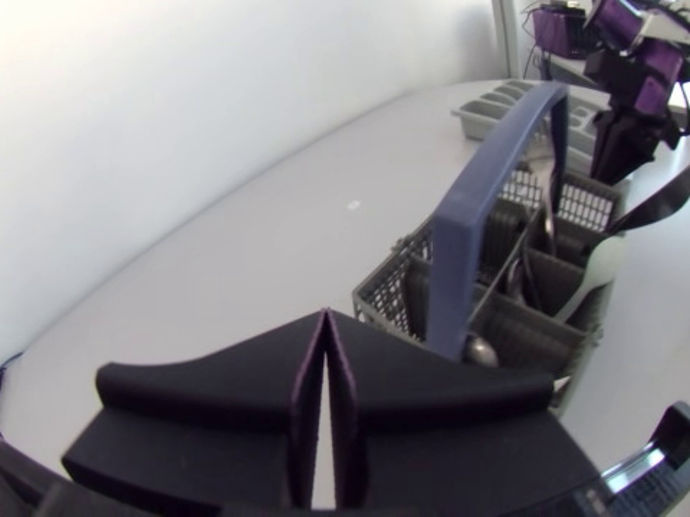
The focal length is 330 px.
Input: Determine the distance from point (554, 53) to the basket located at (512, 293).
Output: 141.0 centimetres
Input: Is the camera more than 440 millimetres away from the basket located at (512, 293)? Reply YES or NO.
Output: NO
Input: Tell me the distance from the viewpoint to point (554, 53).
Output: 96.8 centimetres
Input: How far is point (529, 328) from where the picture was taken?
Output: 17.8 centimetres
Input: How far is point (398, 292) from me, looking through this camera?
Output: 24.6 centimetres
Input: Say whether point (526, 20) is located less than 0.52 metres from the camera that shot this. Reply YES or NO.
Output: NO
